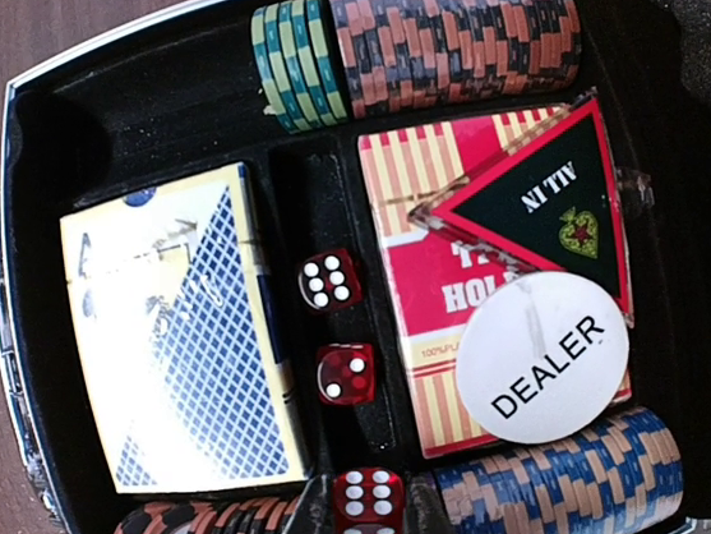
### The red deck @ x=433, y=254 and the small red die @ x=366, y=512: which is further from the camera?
red deck

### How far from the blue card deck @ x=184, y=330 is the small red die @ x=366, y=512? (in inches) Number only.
2.6

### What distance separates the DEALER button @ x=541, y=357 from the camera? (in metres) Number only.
0.100

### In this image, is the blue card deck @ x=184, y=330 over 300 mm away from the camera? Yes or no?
no

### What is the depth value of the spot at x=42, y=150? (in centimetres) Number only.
11.6

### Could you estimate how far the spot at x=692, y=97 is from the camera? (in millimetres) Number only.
88

